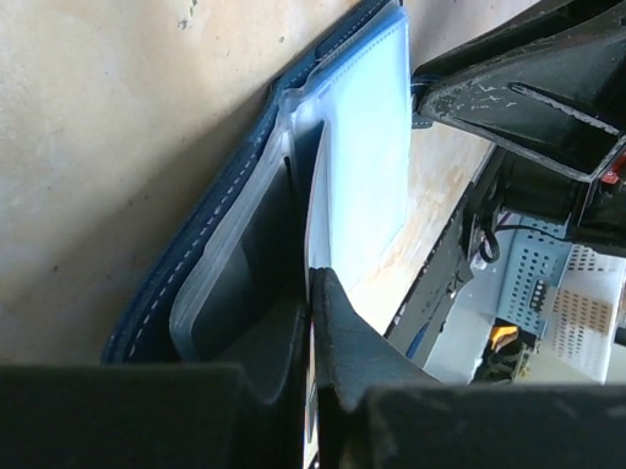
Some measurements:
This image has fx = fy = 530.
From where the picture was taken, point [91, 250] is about 9.9 centimetres away.
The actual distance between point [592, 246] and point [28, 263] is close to 45.1 centimetres.
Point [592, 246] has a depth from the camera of 44.0 centimetres.
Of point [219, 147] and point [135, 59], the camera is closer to point [135, 59].
